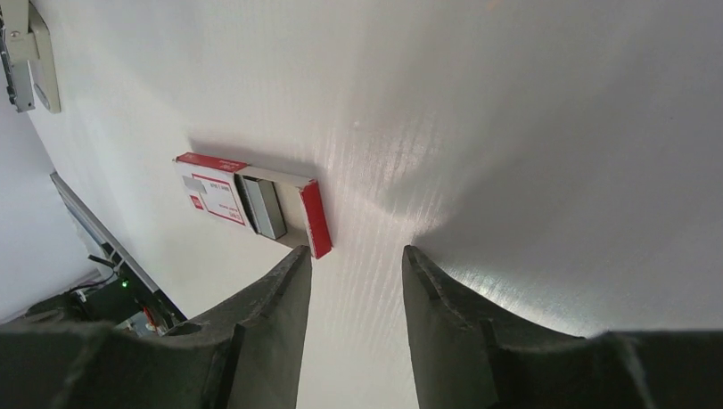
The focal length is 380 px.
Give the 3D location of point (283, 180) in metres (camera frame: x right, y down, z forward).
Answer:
(-0.035, -0.011, 0.173)

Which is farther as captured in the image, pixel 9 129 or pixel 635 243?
pixel 9 129

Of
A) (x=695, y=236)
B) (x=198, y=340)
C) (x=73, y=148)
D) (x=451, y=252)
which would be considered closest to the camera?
(x=198, y=340)

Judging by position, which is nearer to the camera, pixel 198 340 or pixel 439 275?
pixel 198 340

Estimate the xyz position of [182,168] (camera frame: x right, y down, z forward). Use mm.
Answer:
(-107, -21, 228)

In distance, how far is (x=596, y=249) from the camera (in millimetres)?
100

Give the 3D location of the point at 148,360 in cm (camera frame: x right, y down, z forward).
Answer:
(-2.2, 1.6, 4.0)

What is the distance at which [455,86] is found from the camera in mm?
105

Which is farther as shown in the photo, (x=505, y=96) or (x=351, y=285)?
(x=351, y=285)

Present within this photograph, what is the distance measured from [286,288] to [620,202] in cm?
8.5

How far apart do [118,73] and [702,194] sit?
317mm

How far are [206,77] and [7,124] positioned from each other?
0.650 meters

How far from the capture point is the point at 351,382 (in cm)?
24.3

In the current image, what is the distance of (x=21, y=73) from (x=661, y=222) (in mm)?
499

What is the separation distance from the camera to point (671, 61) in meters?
0.074

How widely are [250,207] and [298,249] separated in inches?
2.85

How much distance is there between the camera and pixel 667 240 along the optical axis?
0.290ft

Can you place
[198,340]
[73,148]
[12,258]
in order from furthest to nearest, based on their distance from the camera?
[12,258]
[73,148]
[198,340]

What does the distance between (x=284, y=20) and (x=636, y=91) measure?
4.35 inches

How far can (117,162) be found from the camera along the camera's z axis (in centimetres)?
37.6

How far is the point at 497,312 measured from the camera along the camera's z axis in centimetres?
8.3

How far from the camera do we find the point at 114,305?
55.7 cm

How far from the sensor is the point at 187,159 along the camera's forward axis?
0.750ft
